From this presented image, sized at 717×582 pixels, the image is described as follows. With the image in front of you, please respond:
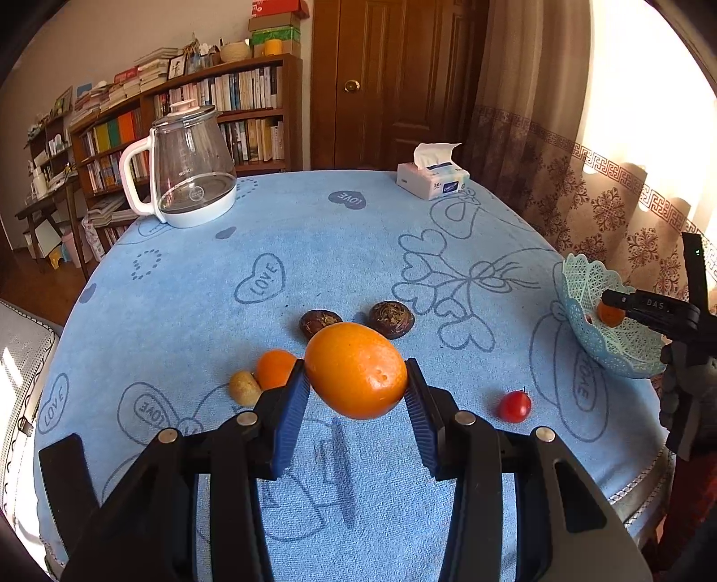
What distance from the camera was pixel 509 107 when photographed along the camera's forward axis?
28.75 inches

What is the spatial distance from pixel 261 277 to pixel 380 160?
1236mm

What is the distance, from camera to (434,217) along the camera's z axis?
425mm

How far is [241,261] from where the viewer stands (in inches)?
12.62

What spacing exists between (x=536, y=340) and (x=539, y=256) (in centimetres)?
18.9

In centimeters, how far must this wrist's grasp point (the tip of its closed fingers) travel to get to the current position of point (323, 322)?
10.7

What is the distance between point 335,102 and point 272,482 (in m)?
1.440

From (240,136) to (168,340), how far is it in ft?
3.989

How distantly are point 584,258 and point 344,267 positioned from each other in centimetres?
35.0

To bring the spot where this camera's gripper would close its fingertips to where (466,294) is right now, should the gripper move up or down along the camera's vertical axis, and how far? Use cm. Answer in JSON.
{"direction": "up", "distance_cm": 3.5}

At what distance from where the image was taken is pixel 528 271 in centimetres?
34.5

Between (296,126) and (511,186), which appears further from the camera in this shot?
(296,126)

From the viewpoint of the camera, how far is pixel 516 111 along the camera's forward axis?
28.18 inches

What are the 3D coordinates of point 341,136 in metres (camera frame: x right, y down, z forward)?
(-0.072, -0.804, 1.235)

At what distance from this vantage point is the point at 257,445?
68mm

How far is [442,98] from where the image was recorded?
3.457ft

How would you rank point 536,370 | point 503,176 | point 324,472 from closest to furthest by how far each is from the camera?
1. point 324,472
2. point 536,370
3. point 503,176

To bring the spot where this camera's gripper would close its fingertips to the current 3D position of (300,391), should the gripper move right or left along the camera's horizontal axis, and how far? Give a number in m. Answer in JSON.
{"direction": "left", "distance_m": 0.021}

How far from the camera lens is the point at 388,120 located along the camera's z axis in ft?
3.821

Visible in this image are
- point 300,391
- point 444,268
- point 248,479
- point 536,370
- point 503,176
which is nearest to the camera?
point 248,479

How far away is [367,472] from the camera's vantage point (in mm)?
163

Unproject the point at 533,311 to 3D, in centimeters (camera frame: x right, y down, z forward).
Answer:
(21.9, 2.1, 28.9)

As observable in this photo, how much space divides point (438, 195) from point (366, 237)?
0.212 meters

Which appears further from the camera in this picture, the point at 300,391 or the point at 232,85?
the point at 232,85

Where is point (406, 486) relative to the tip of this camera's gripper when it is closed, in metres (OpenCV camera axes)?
(0.035, 0.098, 0.025)

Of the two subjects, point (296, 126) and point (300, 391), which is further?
point (296, 126)

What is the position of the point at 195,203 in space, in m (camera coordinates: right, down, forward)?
(-0.248, -0.142, 0.359)
